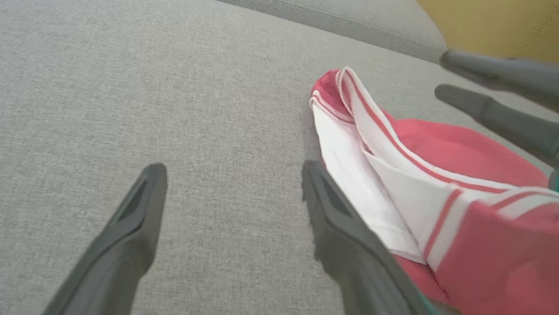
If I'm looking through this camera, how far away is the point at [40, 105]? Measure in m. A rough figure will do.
about 0.20 m
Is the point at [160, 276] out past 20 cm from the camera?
no
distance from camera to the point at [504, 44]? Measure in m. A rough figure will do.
about 0.69 m
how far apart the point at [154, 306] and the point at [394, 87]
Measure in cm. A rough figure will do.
about 32 cm
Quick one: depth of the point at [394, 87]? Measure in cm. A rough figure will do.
about 38 cm
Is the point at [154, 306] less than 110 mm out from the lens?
no
